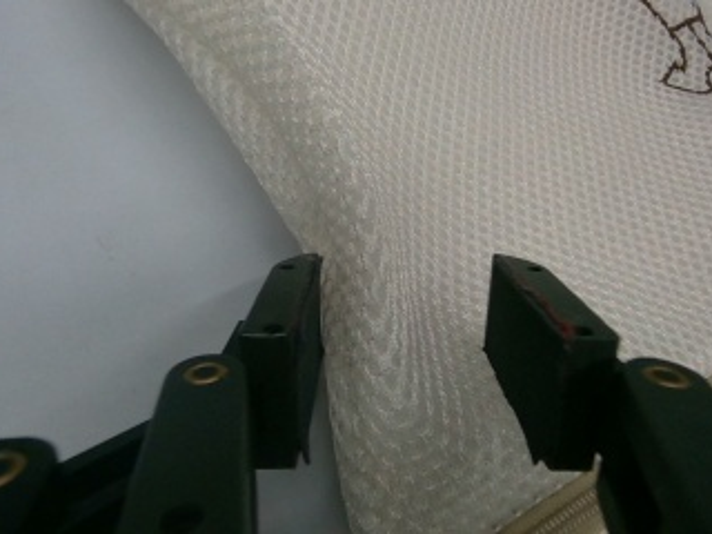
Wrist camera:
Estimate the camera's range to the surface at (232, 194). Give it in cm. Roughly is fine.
14 cm.
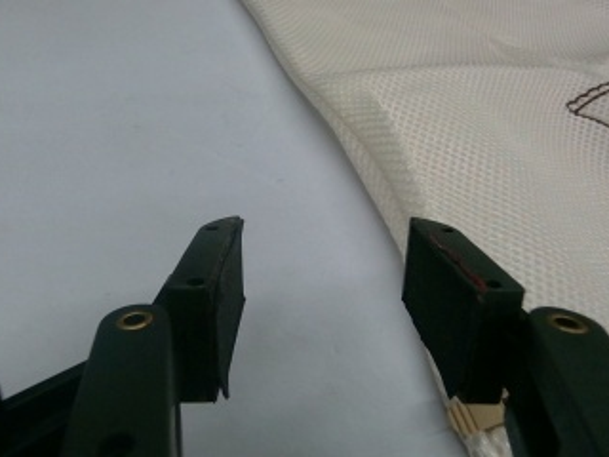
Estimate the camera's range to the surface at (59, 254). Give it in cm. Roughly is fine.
17 cm.
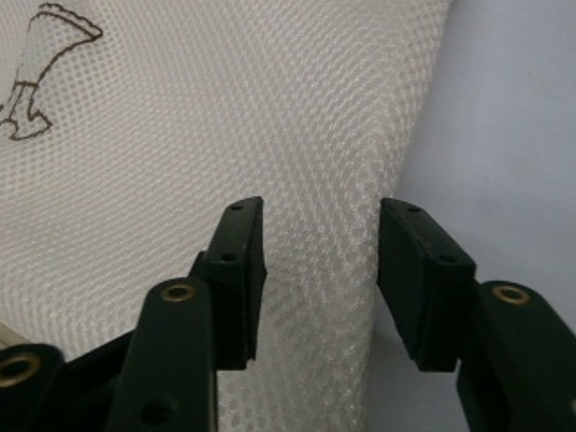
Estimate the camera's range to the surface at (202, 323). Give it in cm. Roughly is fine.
6 cm.
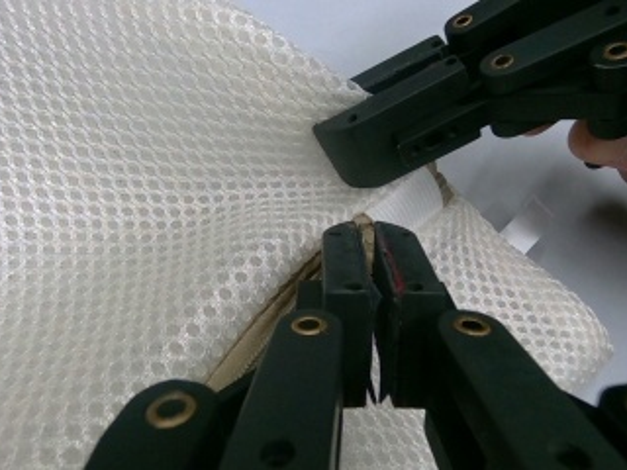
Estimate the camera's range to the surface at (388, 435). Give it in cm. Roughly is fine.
10 cm.
